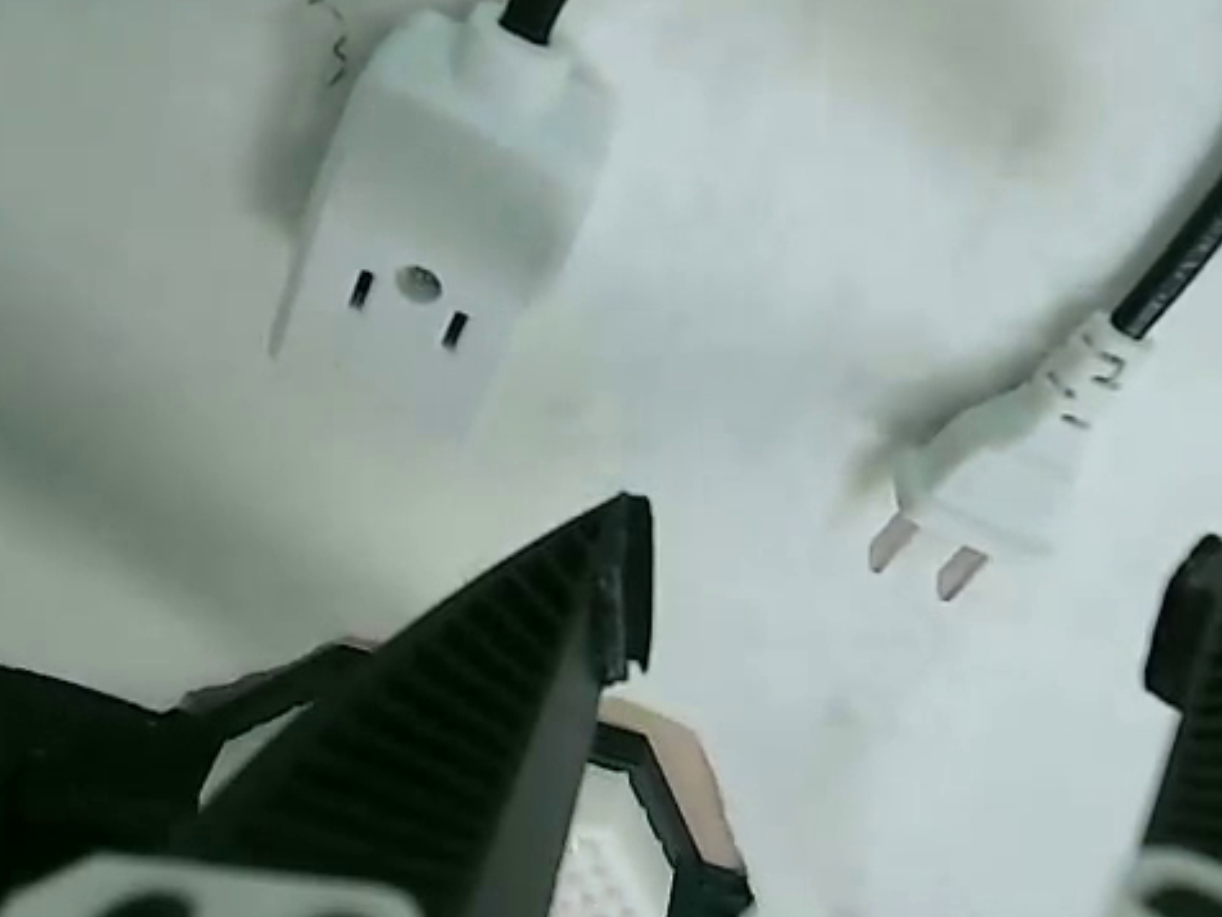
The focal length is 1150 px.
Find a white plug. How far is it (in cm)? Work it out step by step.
Location: (455, 188)
Edge pixels: (326, 156), (563, 262)
Apparent size = √((563 − 326)² + (262 − 156)²) = 260 px
Physical size ≈ 2.8 cm
Depth = focal length × physical size / apparent size = 1150 × 2.8 / 260 = 12.4 cm
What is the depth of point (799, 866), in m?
0.27
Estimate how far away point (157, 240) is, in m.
0.16
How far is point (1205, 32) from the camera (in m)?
0.12
